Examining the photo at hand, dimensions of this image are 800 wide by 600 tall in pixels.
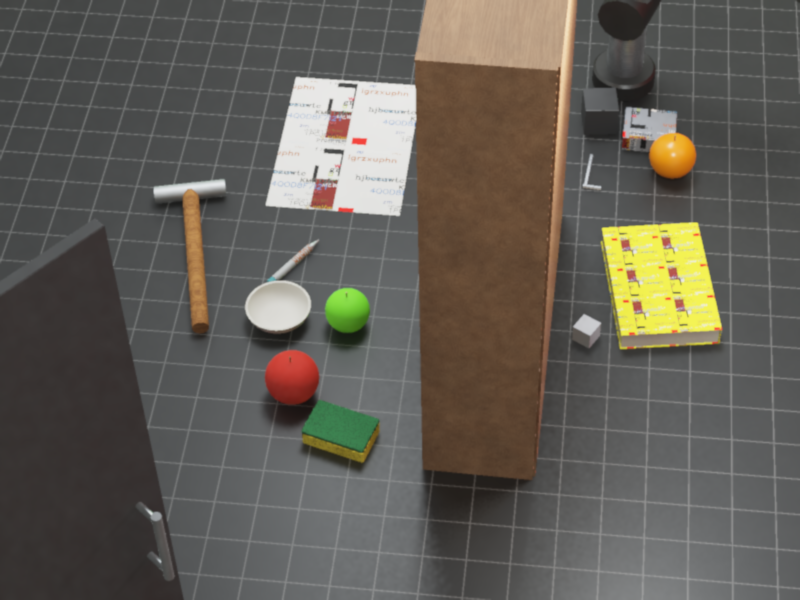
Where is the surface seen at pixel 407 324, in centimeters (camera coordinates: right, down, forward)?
(1.1, 3.6, 262.4)

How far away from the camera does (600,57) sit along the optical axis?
2946 mm

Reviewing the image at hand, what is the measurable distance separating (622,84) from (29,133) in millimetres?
966

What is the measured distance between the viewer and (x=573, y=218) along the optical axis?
2757 mm

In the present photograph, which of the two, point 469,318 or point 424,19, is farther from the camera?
point 469,318

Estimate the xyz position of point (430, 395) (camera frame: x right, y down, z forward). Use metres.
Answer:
(0.040, 0.124, 2.326)

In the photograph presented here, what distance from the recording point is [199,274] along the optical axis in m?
2.664

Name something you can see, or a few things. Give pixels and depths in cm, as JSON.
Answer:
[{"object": "box", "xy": [646, 127], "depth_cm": 284.5}, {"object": "bowl", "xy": [278, 306], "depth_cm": 264.7}]

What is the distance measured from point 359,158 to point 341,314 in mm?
372

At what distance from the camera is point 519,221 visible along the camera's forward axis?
205.7 centimetres

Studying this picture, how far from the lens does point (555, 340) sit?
8.525ft

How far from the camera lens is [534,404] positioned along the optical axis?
231.1 cm

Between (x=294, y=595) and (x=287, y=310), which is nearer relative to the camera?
(x=294, y=595)

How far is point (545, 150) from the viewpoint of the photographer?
1967mm

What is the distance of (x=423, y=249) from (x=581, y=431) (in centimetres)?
50.0

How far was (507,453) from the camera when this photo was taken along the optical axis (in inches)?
94.48

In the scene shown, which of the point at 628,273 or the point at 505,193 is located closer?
the point at 505,193

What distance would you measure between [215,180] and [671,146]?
0.710 m
